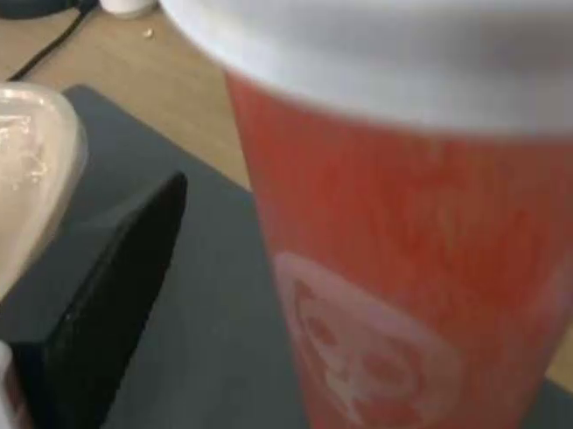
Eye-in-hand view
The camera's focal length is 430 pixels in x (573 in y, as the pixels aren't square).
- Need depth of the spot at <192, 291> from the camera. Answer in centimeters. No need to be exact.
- 25 centimeters
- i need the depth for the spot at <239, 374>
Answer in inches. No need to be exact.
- 9 inches
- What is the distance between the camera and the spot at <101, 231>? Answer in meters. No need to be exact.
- 0.09 meters
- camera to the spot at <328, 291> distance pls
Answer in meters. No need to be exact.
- 0.07 meters
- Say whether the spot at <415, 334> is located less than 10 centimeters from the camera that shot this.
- yes
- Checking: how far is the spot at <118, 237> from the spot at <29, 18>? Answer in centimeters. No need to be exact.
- 52 centimeters
